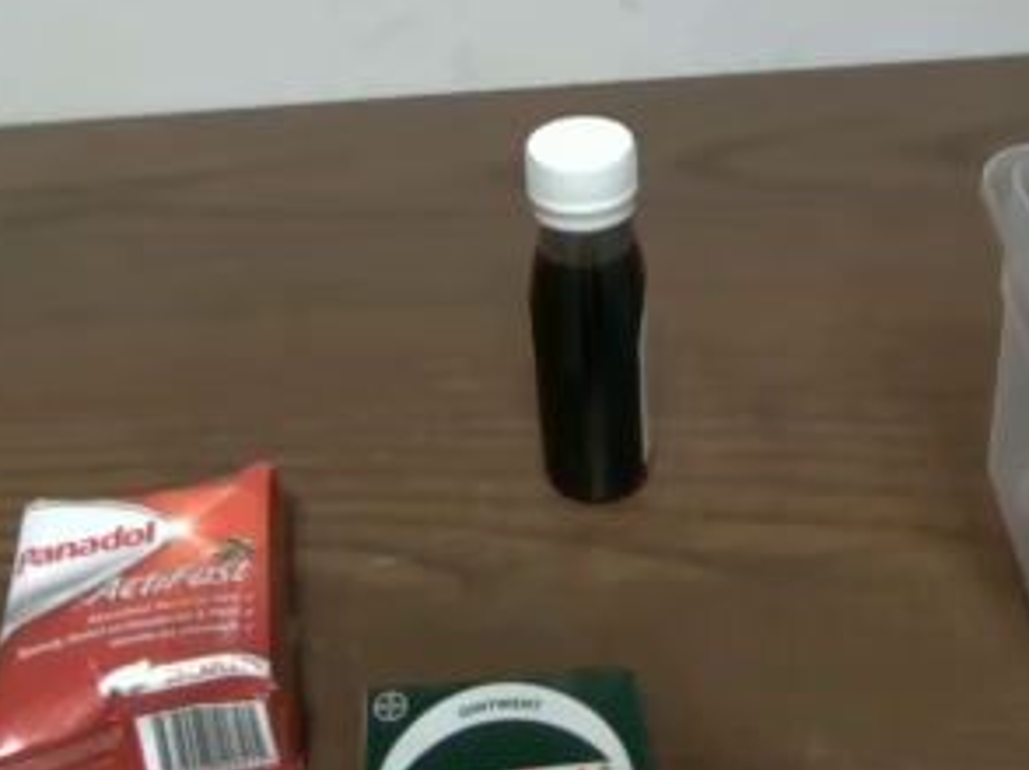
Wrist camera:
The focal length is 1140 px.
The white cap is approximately 2.9 centimetres in width.
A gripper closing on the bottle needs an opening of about 3.1 centimetres.
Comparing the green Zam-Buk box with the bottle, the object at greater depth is the bottle.
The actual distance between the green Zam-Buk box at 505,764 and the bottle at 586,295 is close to 12.3 centimetres.
